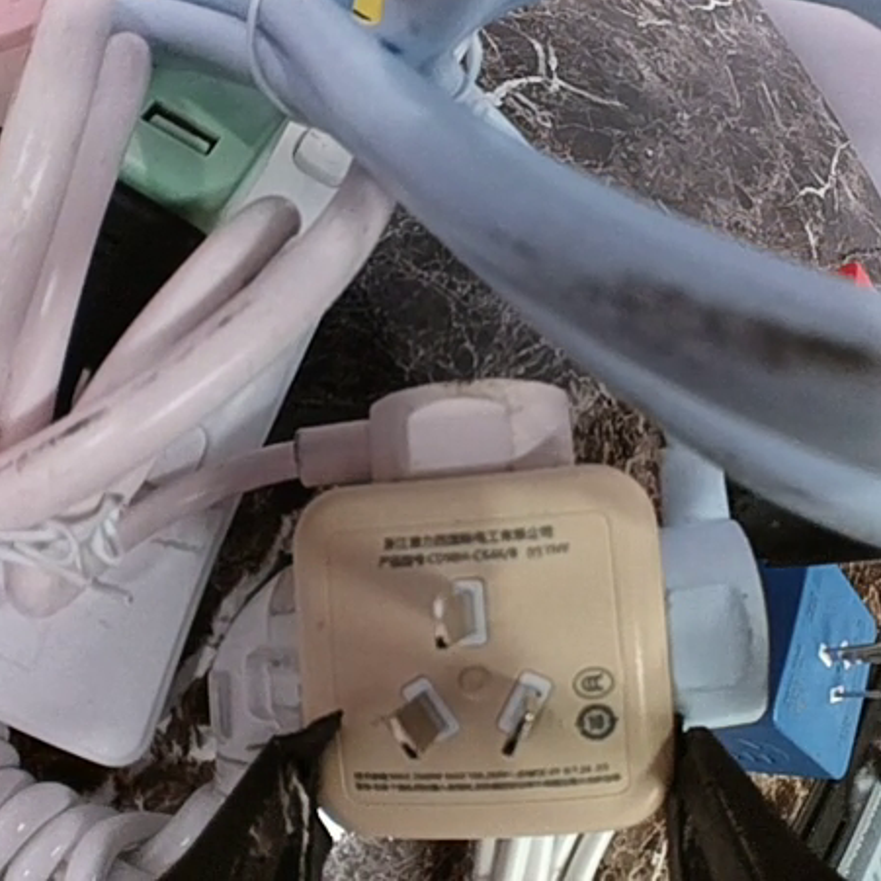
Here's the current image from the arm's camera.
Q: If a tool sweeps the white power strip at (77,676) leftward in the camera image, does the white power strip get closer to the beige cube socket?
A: No
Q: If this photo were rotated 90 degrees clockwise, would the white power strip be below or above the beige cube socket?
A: Above
